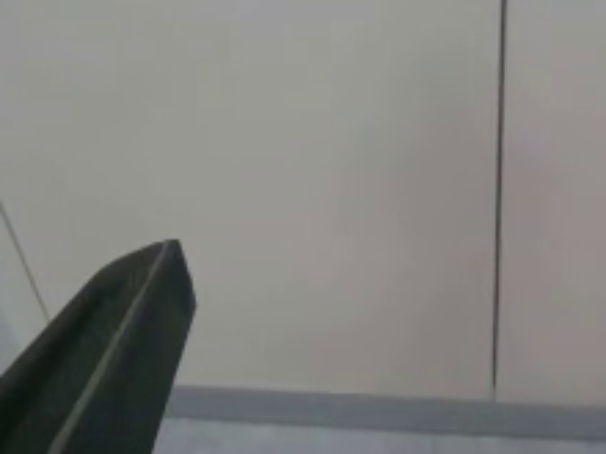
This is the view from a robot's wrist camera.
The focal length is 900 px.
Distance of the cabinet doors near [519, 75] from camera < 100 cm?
Yes
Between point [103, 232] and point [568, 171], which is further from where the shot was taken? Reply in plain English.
The more distant is point [103, 232].
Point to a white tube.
I'd need a view that shows the white tube, and this one doesn't.
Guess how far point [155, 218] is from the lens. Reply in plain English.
Around 75.1 cm.
